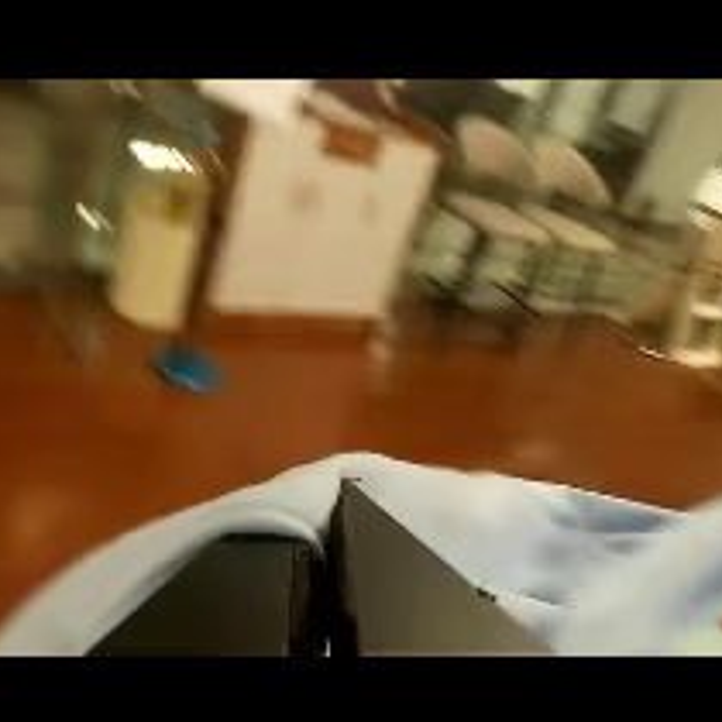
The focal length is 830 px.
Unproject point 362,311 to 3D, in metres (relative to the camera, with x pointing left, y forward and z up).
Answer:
(-0.006, 2.881, 0.173)

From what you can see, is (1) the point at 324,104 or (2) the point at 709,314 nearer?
(1) the point at 324,104

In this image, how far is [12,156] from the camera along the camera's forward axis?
2080mm

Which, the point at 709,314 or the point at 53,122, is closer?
the point at 53,122

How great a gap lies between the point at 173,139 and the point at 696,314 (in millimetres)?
2558

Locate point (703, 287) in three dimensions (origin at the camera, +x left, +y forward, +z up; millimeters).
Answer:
(-1508, 3708, 326)

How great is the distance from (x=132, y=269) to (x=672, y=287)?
8.249 ft

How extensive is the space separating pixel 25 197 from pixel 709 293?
9.493ft

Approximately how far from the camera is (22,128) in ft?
6.768

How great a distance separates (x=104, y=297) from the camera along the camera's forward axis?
236.2 centimetres

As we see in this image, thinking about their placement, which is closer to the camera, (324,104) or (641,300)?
(324,104)

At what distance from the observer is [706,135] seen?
11.416 feet

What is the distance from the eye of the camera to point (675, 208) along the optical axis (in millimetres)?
3609

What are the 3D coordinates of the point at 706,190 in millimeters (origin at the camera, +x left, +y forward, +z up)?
(-1465, 3577, 723)

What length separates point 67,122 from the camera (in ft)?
6.849

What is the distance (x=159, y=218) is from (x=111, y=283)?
26.6cm

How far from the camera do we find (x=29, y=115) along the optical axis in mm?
2055

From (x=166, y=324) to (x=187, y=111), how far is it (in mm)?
595

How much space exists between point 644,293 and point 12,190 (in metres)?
2.751

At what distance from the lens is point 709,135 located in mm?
3480

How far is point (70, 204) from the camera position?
2201 millimetres
